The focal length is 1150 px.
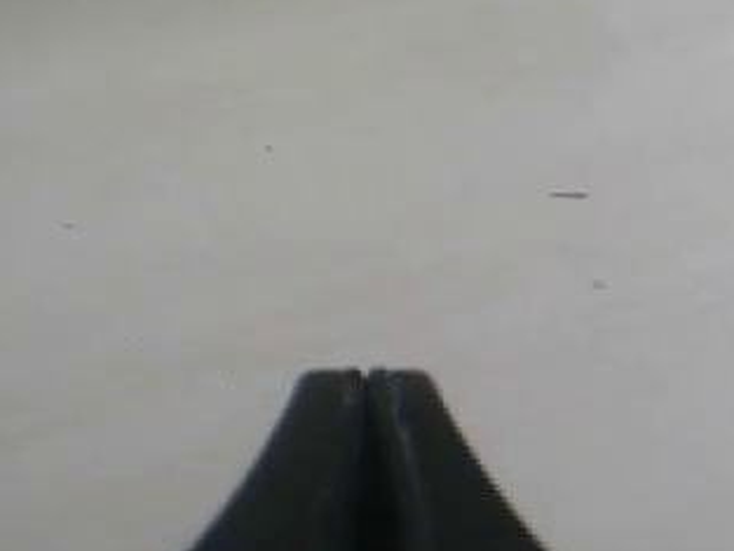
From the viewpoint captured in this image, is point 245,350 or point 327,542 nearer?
point 327,542

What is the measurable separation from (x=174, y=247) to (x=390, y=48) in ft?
0.35

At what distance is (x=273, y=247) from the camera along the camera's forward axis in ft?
1.19

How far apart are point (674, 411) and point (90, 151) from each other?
200 mm

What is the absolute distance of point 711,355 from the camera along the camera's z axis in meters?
0.38

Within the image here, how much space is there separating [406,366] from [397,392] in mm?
246

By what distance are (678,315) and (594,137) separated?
0.222 ft

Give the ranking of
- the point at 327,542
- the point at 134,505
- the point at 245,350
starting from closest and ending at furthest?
the point at 327,542 → the point at 134,505 → the point at 245,350

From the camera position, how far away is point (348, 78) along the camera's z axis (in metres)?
0.39

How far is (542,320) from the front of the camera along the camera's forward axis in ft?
1.22

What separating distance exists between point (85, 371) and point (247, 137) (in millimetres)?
91

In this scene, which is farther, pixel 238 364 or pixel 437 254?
pixel 437 254

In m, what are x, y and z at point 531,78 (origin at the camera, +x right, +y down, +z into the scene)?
(0.058, -0.070, 0.404)

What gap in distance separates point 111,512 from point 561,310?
151 millimetres

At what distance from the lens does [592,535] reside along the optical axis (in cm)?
35.0

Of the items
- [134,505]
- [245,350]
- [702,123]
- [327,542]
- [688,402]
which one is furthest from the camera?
[702,123]

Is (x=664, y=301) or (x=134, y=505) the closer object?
(x=134, y=505)

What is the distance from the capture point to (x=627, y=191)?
1.298ft

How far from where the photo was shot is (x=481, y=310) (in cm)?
36.8

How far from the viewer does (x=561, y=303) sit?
14.77 inches

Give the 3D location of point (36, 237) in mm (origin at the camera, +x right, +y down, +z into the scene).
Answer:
(-99, -11, 347)

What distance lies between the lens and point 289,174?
1.219ft

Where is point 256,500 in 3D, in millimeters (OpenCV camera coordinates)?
(-8, 17, 91)
